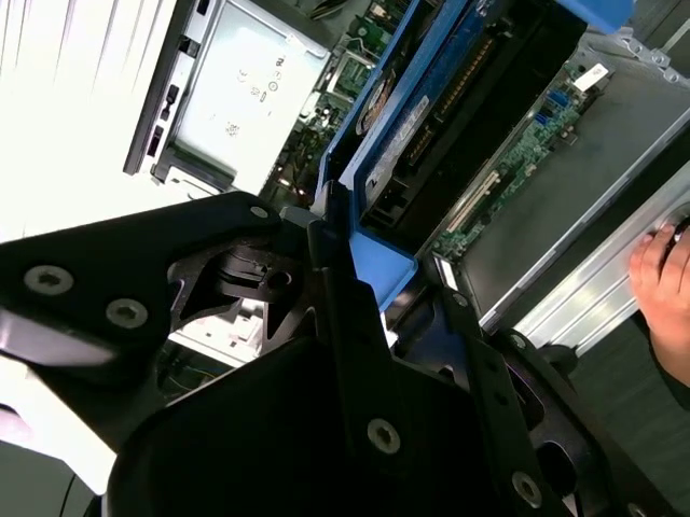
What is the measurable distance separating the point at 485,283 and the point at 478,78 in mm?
349

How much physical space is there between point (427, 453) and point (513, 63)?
0.311 feet

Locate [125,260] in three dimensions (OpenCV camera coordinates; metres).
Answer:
(-0.039, 0.001, 0.076)

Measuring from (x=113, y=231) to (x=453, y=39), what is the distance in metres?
0.103

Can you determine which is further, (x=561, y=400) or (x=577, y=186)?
(x=577, y=186)

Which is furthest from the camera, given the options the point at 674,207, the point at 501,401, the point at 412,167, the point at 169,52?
the point at 674,207

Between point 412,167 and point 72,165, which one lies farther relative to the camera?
point 72,165

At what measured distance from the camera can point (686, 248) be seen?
1.591 ft

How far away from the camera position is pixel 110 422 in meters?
0.063

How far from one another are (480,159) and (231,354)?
61.9cm

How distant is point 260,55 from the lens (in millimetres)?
295

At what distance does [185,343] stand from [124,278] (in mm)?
640

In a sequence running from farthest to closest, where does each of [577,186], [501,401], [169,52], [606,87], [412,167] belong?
[606,87] > [577,186] > [169,52] > [412,167] > [501,401]

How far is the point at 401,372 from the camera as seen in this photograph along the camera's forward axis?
0.088 meters

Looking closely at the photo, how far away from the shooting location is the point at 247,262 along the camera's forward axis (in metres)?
0.106

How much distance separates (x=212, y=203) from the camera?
102mm

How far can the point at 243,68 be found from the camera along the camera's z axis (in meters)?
0.301

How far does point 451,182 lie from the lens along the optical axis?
125 millimetres

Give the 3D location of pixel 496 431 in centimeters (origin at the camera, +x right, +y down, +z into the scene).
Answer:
(2.9, 3.3, 8.0)

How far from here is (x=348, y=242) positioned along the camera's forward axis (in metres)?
0.119

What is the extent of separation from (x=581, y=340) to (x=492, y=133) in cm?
61.2

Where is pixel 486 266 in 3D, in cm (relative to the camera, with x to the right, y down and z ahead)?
(15.4, 1.1, 45.7)

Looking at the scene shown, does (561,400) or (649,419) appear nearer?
(561,400)
